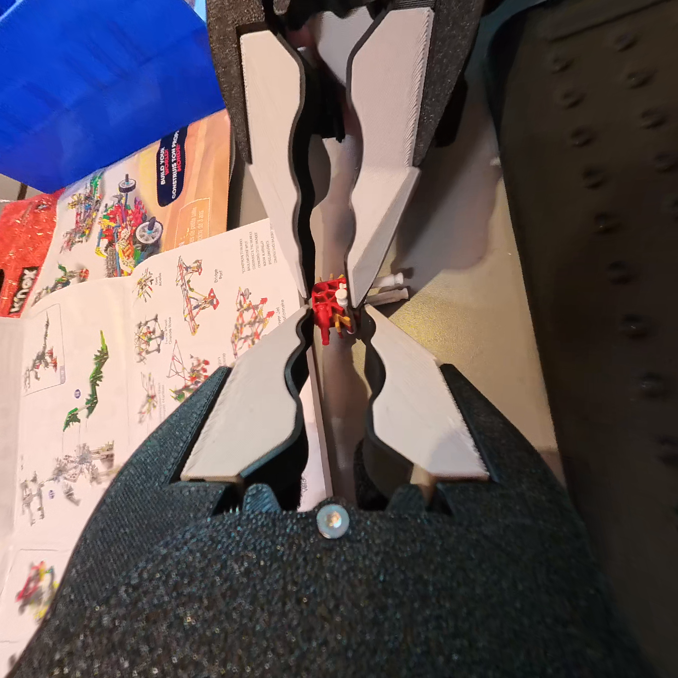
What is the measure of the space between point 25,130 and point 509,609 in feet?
1.392

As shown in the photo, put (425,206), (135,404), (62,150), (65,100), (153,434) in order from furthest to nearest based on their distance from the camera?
1. (62,150)
2. (65,100)
3. (135,404)
4. (425,206)
5. (153,434)

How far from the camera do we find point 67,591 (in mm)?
46

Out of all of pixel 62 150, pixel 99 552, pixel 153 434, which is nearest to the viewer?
pixel 99 552

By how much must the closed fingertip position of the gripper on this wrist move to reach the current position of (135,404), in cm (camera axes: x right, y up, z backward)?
(-14.2, -6.1, -4.6)

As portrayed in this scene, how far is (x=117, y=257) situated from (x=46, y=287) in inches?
3.62

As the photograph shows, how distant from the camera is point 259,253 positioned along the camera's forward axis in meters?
0.183

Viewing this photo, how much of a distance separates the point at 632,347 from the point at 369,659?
0.131m

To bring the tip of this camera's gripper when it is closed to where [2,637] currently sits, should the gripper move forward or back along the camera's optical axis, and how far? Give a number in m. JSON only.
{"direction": "forward", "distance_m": 0.050}

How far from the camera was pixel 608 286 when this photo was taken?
11.2cm

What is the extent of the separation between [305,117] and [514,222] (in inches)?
4.34

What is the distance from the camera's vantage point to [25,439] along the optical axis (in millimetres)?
235

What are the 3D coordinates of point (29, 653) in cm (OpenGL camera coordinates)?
(-4.4, -4.5, -4.0)

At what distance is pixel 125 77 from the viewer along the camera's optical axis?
8.40 inches

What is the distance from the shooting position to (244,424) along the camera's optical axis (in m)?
0.074

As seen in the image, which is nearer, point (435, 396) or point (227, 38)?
point (435, 396)

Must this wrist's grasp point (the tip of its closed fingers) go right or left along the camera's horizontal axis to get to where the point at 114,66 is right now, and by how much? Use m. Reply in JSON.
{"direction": "left", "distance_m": 0.163}

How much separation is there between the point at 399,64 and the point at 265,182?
6.4cm

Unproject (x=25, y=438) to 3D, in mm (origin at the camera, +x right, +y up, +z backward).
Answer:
(-258, -82, -235)

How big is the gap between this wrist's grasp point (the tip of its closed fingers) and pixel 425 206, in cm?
8.0

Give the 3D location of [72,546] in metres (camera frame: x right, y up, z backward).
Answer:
(-0.192, -0.150, -0.205)

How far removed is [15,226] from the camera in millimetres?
326

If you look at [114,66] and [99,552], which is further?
[114,66]

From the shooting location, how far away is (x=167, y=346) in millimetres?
190

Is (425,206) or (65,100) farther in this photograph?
(65,100)

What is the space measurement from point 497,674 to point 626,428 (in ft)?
0.348

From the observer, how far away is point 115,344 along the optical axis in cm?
21.2
